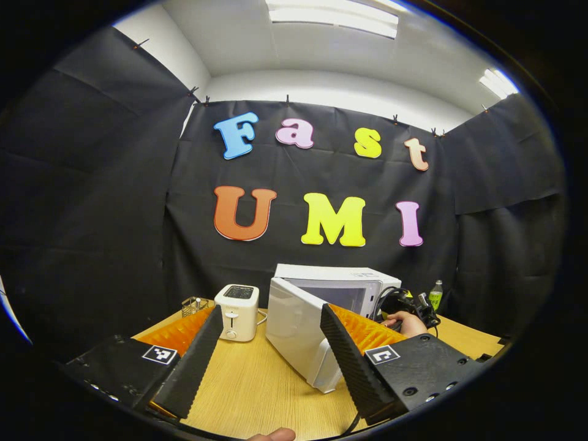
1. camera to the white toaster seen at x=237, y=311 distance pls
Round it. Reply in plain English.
The white toaster seen at x=237, y=311 has a depth from the camera of 46 centimetres.
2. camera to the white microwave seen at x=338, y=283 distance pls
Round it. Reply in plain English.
The white microwave seen at x=338, y=283 has a depth from the camera of 54 centimetres.
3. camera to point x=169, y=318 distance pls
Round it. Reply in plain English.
Point x=169, y=318 has a depth from the camera of 51 centimetres.
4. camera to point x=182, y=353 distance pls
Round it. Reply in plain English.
Point x=182, y=353 has a depth from the camera of 6 centimetres.
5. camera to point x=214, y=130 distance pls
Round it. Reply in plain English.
Point x=214, y=130 has a depth from the camera of 102 centimetres.
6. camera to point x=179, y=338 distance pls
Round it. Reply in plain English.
Point x=179, y=338 has a depth from the camera of 8 centimetres.
